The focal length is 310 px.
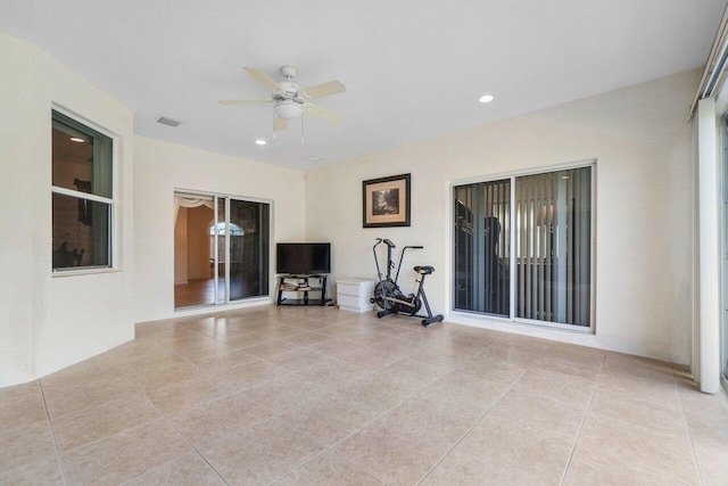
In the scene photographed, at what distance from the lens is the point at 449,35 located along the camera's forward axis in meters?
2.66

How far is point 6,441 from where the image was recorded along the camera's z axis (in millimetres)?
1977

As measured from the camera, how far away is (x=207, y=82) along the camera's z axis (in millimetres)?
3391

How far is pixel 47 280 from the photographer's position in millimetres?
3004

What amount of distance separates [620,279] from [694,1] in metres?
2.58

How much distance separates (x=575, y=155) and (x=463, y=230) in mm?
1788

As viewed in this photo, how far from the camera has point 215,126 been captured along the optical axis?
464cm

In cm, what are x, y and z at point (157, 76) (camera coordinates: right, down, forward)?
(-217, -174, 329)

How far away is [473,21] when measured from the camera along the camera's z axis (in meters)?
2.49

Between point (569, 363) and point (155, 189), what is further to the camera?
point (155, 189)

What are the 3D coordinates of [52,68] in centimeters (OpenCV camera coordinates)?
(-301, -168, 302)

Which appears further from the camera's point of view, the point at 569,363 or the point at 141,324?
the point at 141,324

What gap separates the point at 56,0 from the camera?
2279mm

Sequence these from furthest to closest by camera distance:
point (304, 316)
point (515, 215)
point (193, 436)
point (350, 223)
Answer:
point (350, 223) > point (304, 316) > point (515, 215) > point (193, 436)

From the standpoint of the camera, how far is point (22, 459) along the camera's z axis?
5.94 feet

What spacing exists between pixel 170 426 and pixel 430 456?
1742 millimetres

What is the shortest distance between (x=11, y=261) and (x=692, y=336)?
6.25 metres

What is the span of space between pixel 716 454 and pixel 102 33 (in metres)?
5.29

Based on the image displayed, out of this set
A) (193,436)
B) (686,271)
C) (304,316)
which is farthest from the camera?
(304,316)

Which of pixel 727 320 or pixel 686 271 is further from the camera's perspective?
pixel 686 271

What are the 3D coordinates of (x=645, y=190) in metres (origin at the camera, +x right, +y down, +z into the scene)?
(3.07, -0.57, 3.41)

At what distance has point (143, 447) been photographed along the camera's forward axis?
1908 millimetres

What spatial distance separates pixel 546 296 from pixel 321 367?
312 centimetres
